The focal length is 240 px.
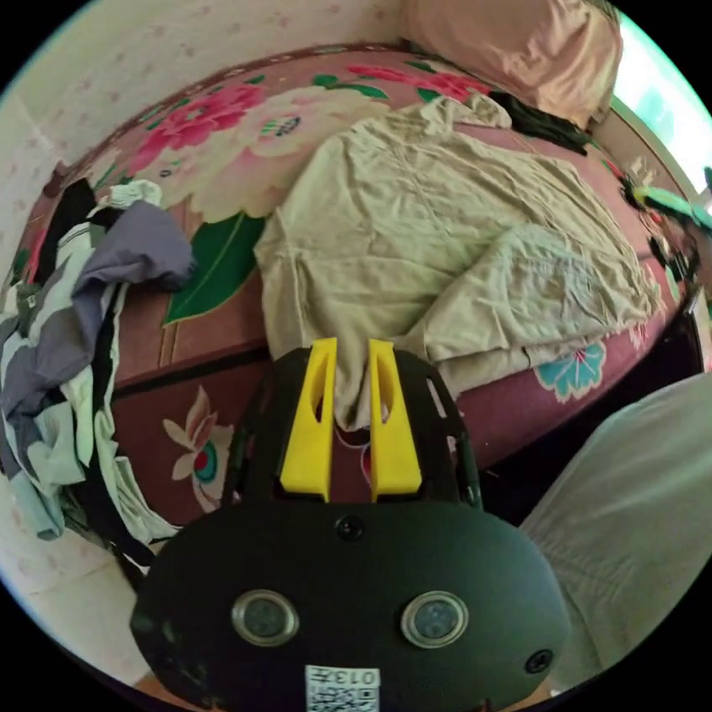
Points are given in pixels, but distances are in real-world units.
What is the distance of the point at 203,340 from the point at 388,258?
0.26m

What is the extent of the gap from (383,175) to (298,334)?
306mm

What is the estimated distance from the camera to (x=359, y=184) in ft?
1.02

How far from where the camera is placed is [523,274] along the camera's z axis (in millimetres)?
270

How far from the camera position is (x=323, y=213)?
0.951 ft

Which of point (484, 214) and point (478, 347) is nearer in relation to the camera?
point (478, 347)

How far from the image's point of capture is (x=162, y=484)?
23.7 cm

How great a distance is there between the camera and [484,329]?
0.23 m

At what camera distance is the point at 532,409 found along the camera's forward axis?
10.68 inches

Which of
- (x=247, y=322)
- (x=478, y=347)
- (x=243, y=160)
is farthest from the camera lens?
(x=243, y=160)

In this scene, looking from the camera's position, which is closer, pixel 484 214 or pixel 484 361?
pixel 484 361

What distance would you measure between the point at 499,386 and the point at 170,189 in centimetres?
74.5

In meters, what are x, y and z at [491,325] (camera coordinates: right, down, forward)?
(0.149, -0.032, 0.235)

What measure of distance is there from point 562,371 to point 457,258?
0.760 feet

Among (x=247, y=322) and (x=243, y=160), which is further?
(x=243, y=160)

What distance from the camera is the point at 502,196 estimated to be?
12.69 inches

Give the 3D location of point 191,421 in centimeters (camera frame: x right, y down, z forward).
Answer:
(-21.0, 8.6, 25.7)

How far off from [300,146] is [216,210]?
0.22 m

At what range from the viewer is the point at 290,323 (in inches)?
9.40

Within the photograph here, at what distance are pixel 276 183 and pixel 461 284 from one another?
1.165 feet

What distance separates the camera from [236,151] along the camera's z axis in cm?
37.7

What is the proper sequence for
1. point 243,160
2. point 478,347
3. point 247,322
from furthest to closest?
point 243,160 > point 247,322 > point 478,347

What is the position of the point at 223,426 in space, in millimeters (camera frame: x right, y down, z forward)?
(-160, 87, 256)
